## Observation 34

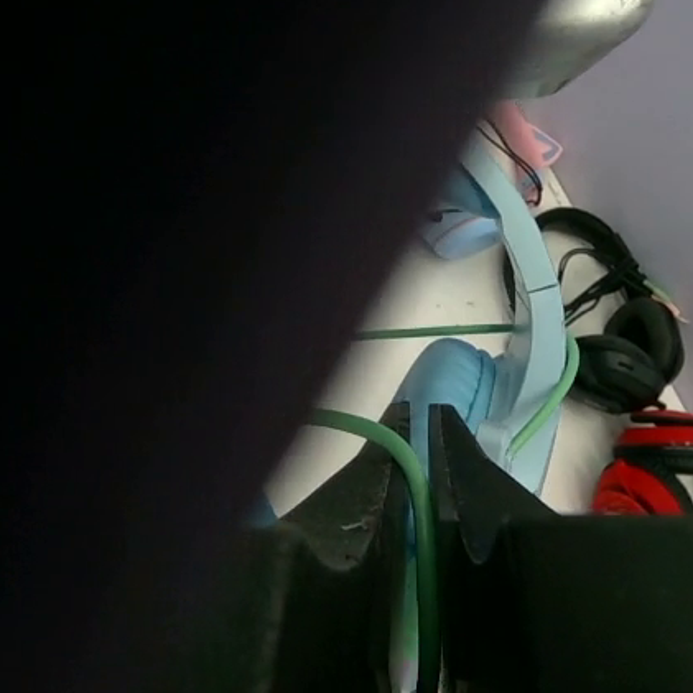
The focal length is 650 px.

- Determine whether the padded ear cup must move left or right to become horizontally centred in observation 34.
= left
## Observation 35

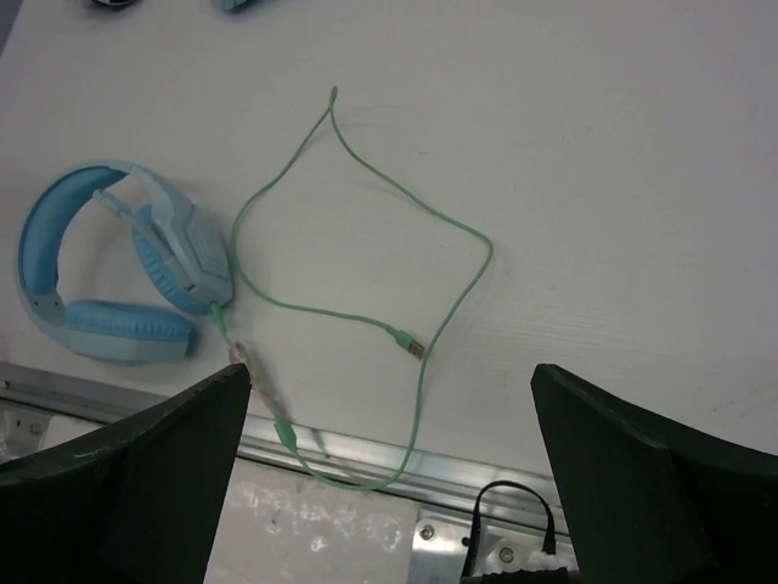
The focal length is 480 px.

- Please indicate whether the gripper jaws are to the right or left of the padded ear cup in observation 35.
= right
